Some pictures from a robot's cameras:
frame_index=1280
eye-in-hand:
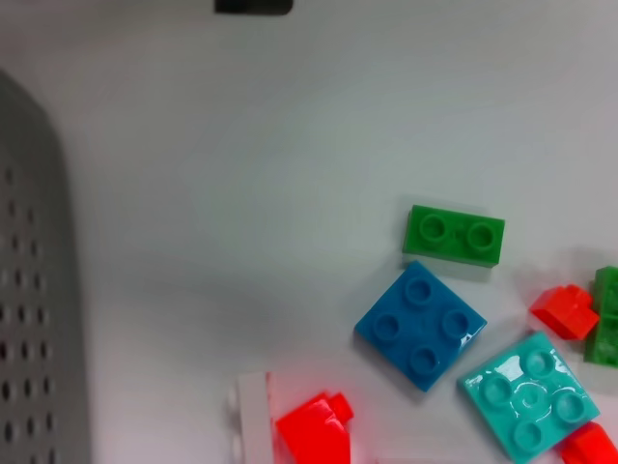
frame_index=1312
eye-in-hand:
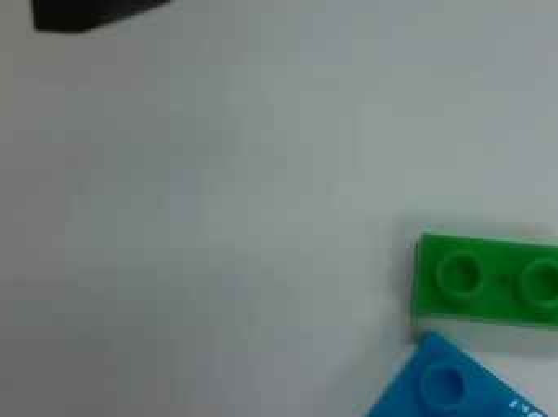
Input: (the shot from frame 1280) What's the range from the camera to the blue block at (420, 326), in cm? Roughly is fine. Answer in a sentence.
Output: In camera coordinates, the blue block at (420, 326) has a depth of 19 centimeters.
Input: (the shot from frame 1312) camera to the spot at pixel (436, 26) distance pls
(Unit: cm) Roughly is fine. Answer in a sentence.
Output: The distance from the camera to the spot at pixel (436, 26) is 21 centimeters.
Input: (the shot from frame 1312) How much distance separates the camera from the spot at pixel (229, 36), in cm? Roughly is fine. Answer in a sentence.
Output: The camera sees the spot at pixel (229, 36) at a depth of 21 centimeters.
